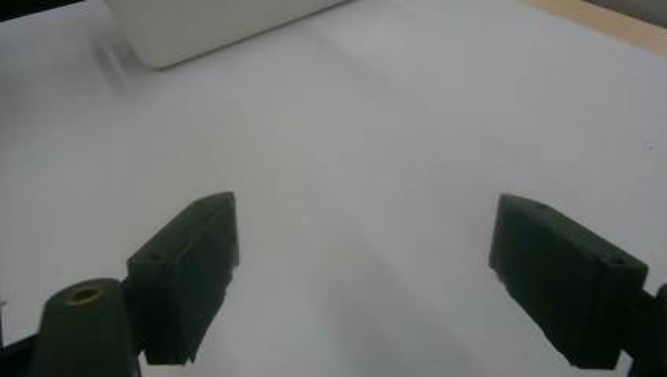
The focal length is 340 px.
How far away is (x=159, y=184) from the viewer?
0.785ft

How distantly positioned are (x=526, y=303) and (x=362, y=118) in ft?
0.662

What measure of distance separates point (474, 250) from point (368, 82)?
0.556ft

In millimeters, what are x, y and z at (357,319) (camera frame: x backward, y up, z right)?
(-174, -67, 13)

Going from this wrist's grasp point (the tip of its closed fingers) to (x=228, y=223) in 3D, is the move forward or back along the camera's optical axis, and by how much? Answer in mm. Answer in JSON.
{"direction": "back", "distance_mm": 22}

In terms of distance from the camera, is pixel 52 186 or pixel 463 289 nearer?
pixel 463 289

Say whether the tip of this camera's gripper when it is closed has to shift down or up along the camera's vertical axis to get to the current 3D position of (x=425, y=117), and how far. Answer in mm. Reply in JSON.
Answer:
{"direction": "up", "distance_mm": 61}

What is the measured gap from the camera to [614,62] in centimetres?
28.8

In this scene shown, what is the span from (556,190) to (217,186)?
0.219 m

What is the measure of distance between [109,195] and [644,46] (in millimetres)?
490

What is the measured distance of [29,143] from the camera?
27.4 cm

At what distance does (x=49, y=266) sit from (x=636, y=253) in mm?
336

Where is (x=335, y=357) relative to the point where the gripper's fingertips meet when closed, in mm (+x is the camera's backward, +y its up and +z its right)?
(-52, -75, -7)

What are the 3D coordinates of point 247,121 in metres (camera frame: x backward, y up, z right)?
(-0.273, 0.053, -0.068)

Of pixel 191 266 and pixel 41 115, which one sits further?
pixel 41 115

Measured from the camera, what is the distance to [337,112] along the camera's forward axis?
0.273m

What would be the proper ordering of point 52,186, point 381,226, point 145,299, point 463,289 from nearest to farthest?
point 145,299 < point 463,289 < point 381,226 < point 52,186

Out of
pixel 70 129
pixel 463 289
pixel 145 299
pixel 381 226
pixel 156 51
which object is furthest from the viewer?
pixel 156 51

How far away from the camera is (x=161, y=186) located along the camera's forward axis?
0.238m

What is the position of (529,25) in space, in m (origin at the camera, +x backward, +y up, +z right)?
(-0.334, 0.160, 0.193)

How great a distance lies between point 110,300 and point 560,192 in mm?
236

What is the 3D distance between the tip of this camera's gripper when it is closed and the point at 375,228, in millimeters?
97

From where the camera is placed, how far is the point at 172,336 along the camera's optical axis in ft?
0.219

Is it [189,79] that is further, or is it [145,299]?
[189,79]

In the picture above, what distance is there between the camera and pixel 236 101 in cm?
29.0

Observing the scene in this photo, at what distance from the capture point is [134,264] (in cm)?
6.4

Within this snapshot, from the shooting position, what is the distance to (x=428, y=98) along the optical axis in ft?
0.906
